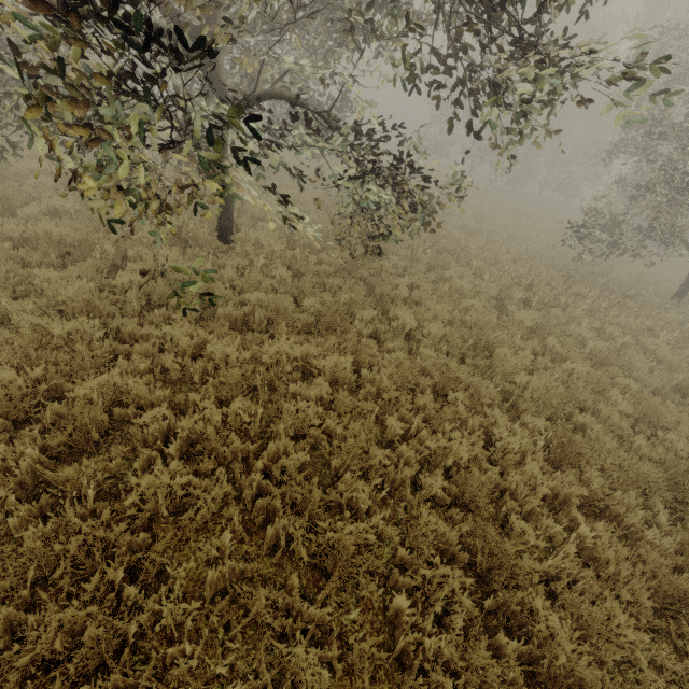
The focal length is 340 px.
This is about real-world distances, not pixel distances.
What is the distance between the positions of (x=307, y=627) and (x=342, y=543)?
26.5 inches

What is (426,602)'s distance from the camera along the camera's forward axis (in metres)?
3.46

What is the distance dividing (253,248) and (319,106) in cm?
726

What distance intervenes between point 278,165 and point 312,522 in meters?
5.75

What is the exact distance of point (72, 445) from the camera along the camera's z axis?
371 cm

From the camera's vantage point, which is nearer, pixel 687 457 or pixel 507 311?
pixel 687 457

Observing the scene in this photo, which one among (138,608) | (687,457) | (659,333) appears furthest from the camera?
(659,333)

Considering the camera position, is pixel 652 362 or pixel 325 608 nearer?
pixel 325 608

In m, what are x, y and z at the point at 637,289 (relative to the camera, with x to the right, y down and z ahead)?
(10.77, -2.04, 12.65)

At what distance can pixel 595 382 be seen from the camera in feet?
23.3

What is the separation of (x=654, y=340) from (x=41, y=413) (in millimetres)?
13448

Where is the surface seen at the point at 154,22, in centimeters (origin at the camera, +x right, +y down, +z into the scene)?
(-284, -481, 514)

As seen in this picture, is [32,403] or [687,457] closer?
[32,403]

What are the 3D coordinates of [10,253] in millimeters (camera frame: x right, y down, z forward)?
(-5867, -1597, 6047)

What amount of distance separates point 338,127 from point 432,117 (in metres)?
30.3

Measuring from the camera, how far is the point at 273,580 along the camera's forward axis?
3.31m

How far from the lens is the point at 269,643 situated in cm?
293

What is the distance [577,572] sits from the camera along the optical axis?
12.2 feet

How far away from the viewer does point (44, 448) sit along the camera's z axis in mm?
3697

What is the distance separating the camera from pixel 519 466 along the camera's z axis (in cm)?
482

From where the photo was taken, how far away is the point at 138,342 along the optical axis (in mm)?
5539

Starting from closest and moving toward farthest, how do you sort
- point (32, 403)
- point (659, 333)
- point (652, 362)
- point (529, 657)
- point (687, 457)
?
point (529, 657), point (32, 403), point (687, 457), point (652, 362), point (659, 333)

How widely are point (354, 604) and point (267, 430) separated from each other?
7.41ft
